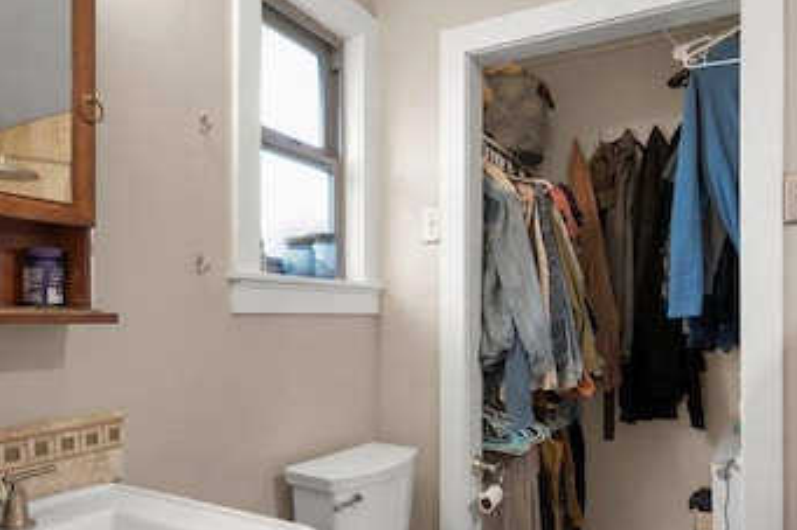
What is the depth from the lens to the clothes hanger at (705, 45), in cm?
177.9
